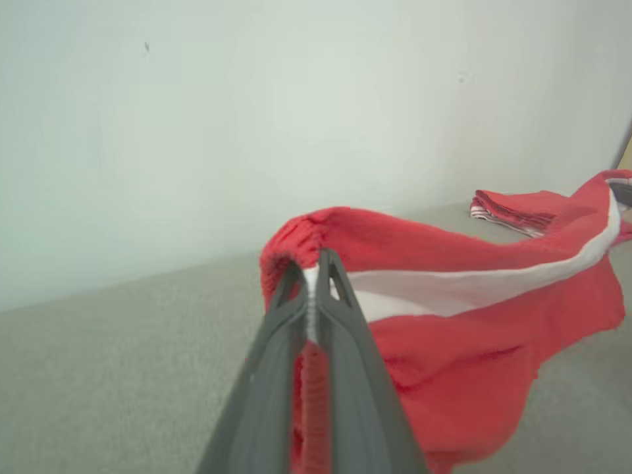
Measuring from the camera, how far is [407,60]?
58.5 cm

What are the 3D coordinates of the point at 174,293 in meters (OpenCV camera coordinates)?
(-0.150, 0.060, 0.331)

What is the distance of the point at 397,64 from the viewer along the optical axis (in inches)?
22.77

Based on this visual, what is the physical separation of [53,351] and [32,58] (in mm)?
336

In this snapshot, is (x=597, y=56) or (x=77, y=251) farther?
(x=597, y=56)

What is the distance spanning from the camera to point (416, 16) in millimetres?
558

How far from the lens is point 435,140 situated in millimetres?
696

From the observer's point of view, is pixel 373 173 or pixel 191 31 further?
pixel 373 173

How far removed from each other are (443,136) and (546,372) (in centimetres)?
56.3

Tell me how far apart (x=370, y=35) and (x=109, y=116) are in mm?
419

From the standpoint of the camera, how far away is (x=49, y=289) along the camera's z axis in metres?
0.452

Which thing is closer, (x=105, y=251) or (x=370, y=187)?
(x=105, y=251)

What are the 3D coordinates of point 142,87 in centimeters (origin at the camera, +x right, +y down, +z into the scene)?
(-22.8, -19.8, 41.5)

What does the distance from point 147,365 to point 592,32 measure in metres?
1.163

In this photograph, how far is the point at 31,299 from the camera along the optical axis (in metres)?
0.445

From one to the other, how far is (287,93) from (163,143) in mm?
204

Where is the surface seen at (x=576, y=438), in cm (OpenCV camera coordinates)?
(18.3, 14.2, 21.0)

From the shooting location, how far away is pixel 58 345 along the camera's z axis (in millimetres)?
263

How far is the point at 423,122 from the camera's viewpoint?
0.659 metres

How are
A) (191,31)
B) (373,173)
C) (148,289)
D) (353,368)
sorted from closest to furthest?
1. (353,368)
2. (148,289)
3. (191,31)
4. (373,173)

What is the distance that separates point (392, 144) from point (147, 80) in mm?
439

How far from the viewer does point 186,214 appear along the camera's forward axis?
0.510 meters

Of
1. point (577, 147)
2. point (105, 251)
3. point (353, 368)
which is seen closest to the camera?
point (353, 368)
